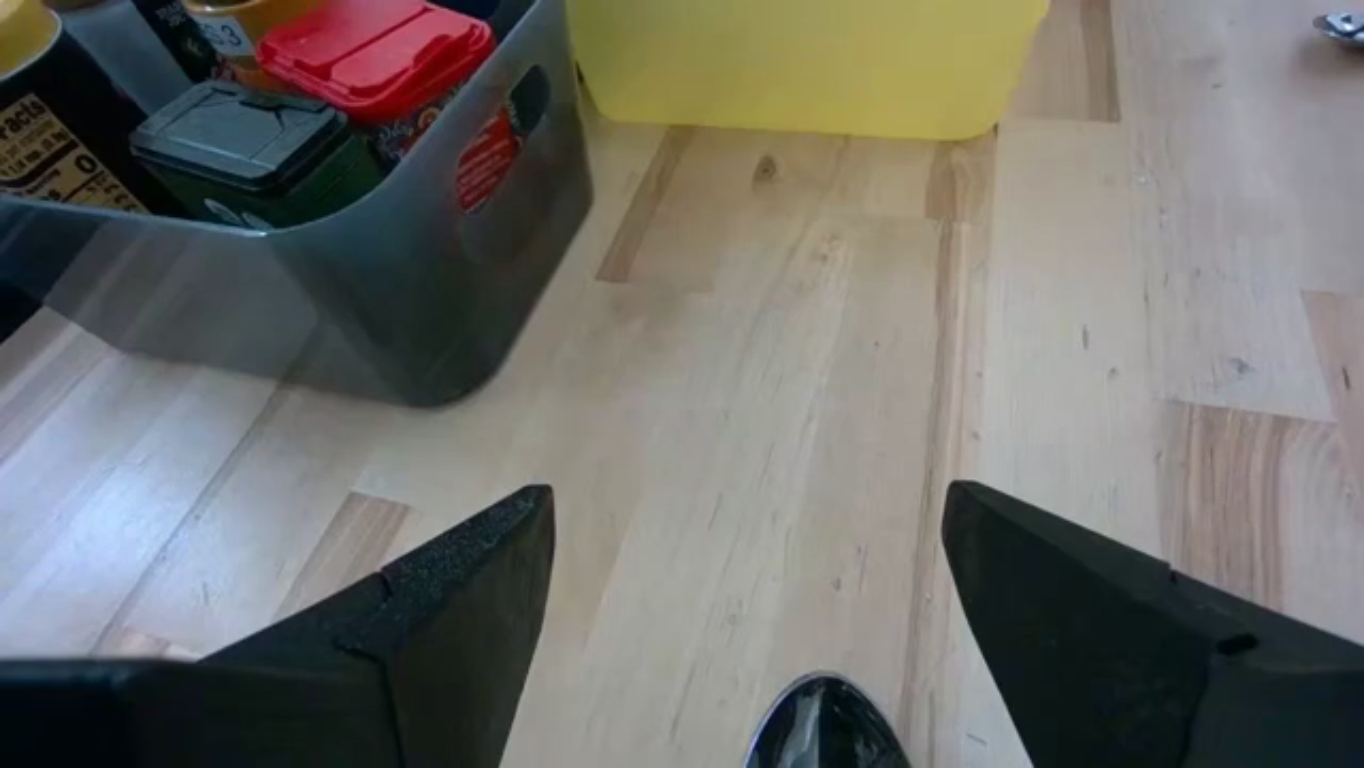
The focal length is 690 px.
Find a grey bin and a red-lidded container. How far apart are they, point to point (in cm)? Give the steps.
Grey bin: at (367, 301), depth ~ 18.0 cm
Red-lidded container: at (380, 56), depth ~ 18.3 cm
Offset across the image ~ 6.6 cm
Depth offset = 18.3 - 18.0 = 0.3 cm
Distance = sqrt(offset across the image**2 + depth offset**2) = sqrt(6.6**2 + 0.3**2) = 6.6 cm
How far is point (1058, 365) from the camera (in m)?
0.199
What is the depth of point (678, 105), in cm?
28.1
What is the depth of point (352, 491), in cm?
20.6
